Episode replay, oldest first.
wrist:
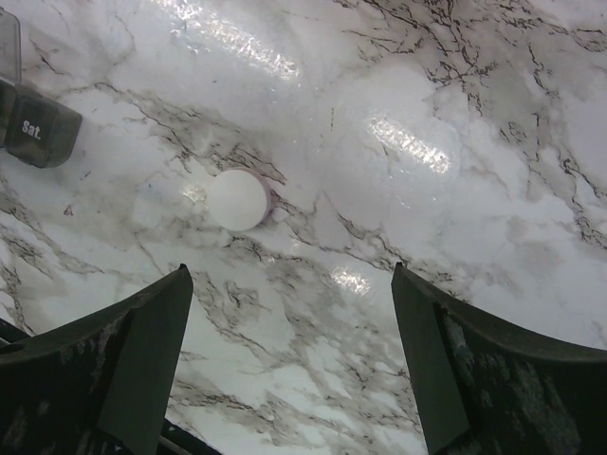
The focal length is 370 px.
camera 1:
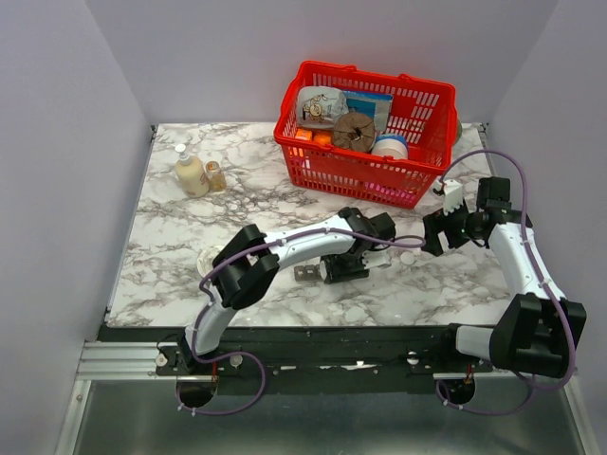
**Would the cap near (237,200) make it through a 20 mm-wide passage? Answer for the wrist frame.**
no

